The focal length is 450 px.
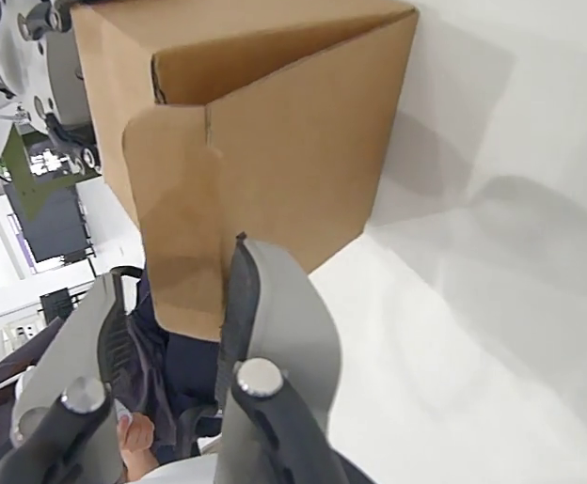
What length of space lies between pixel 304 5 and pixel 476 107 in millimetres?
55

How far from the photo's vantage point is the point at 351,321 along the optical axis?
23.2cm

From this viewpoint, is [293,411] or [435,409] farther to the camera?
[435,409]

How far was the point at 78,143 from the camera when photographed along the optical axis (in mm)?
207

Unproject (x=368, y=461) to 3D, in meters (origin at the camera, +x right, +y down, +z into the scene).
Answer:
(0.044, 0.130, 0.271)

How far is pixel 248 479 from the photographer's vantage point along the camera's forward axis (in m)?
0.082

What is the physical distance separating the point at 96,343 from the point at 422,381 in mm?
146

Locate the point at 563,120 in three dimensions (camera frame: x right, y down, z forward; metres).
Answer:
(0.059, -0.027, 0.114)

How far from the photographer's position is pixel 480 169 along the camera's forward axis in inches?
5.43

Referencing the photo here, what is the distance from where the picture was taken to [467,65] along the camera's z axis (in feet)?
0.425

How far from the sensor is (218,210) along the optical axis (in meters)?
0.110

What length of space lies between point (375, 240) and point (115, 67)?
0.383 feet

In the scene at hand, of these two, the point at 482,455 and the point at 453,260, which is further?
the point at 482,455

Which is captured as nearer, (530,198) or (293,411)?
(293,411)

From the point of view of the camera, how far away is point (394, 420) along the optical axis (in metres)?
0.228

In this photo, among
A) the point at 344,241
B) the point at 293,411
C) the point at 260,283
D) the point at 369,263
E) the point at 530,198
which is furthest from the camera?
the point at 369,263

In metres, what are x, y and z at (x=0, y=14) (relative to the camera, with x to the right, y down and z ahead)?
(-0.145, -0.116, 0.199)

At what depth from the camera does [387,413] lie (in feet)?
0.760

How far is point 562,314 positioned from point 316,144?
79mm

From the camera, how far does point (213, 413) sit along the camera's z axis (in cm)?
88.4

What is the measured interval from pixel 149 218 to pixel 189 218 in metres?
0.010

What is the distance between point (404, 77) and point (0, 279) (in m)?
6.855

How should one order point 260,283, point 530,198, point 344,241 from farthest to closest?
1. point 344,241
2. point 530,198
3. point 260,283
